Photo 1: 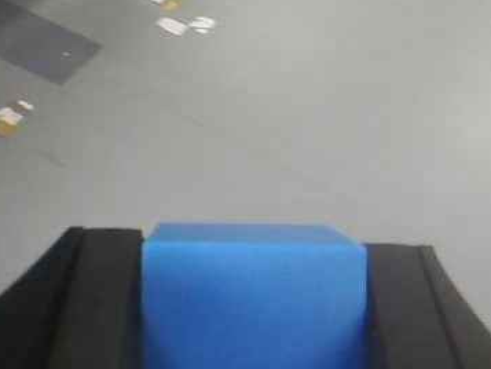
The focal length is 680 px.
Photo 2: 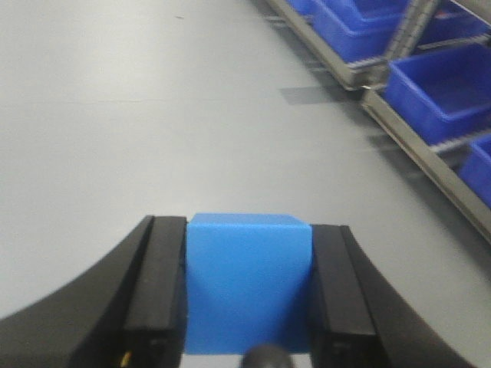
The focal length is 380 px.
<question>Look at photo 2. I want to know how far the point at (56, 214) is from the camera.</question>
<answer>About 1.195 m.</answer>
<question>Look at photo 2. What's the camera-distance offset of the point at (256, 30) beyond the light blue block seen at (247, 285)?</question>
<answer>About 2.050 m.</answer>
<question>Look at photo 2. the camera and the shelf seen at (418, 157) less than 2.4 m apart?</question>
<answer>yes</answer>
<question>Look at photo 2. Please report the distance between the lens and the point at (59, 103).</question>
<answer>Close to 1.513 m.</answer>
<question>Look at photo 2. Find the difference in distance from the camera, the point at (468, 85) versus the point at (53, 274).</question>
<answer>The point at (468, 85) is 0.524 m farther back.</answer>
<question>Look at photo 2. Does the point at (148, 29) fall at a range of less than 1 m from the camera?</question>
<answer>no</answer>
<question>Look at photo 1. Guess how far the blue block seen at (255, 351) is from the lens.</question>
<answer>Roughly 0.119 m.</answer>
